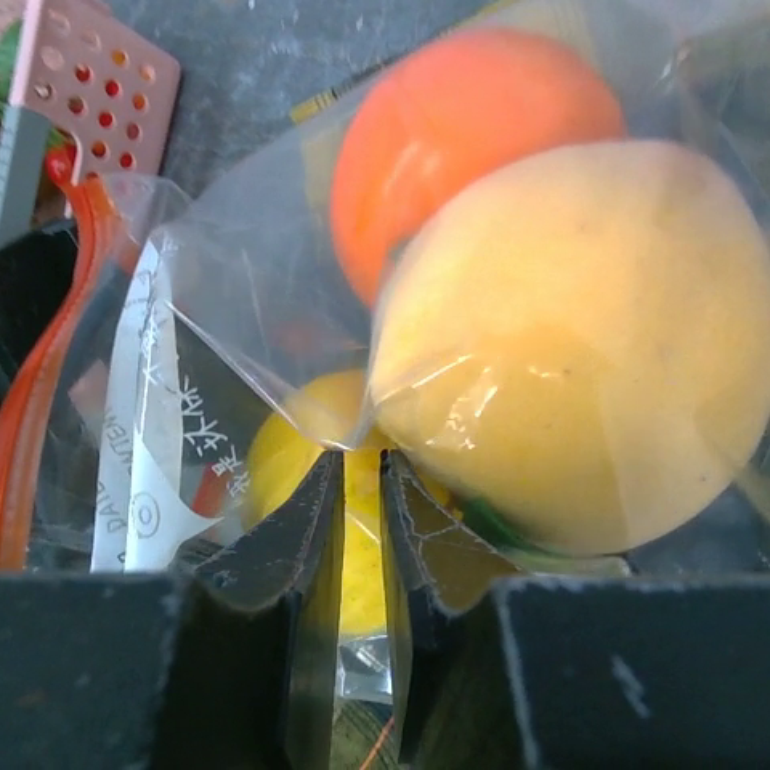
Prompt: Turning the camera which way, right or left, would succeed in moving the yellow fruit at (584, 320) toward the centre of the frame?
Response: right

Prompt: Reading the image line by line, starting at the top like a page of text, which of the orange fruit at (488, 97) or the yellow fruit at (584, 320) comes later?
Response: the yellow fruit

